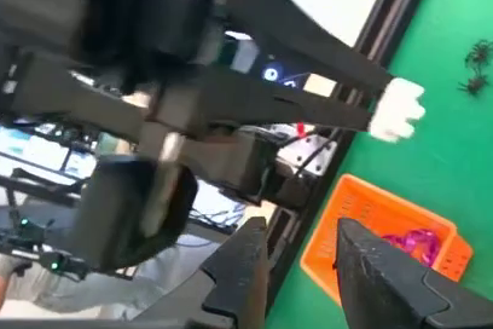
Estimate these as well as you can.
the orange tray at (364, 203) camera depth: 17.2 in
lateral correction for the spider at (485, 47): Right
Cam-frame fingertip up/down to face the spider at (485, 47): Up
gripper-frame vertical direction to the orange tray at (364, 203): Down
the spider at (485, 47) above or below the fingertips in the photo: Above
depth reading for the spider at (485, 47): 15.9 in
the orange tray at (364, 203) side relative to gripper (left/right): Right
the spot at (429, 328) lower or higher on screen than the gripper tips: Lower
